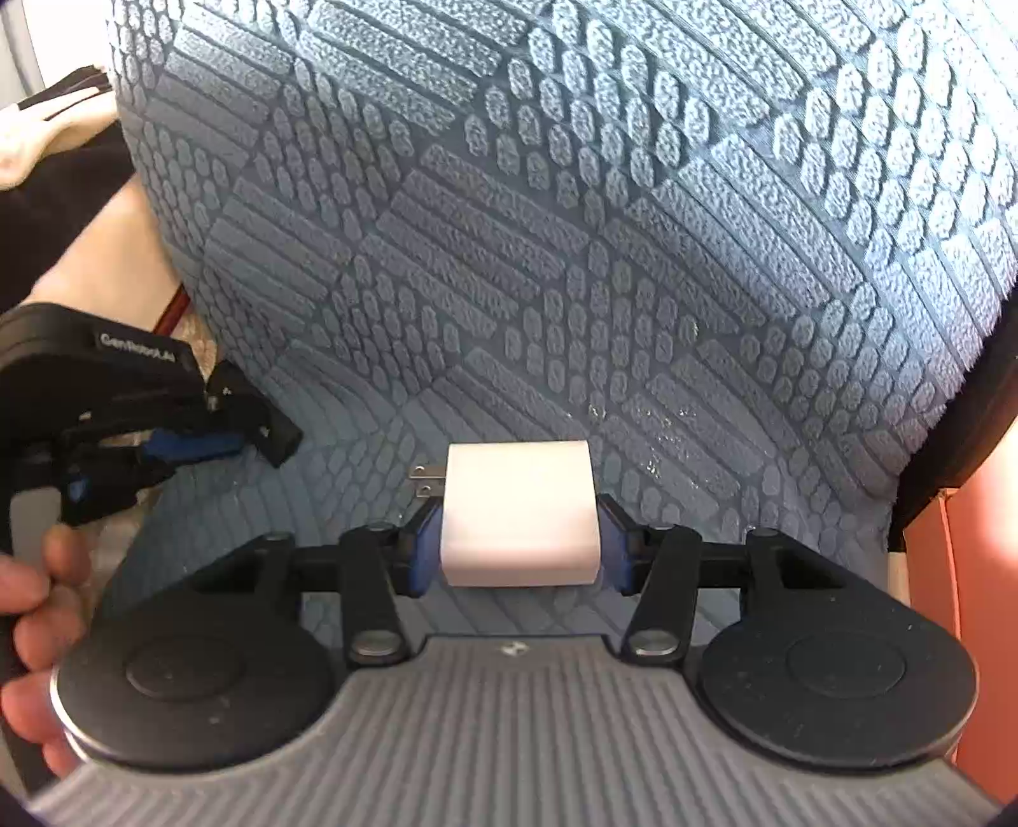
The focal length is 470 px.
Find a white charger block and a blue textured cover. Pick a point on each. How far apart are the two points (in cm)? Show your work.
White charger block: pixel (521, 506), depth: about 12.1 cm
Blue textured cover: pixel (712, 242), depth: about 13.0 cm
Difference across the image: about 9.5 cm
Depth difference = 13.0 - 12.1 = 0.9 cm
Straight-line distance = sqrt(difference across the image^2 + depth difference^2) = sqrt(9.5^2 + 0.9^2) = 9.5 cm
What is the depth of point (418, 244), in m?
0.16
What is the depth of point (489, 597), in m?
0.16
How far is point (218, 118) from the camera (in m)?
0.14
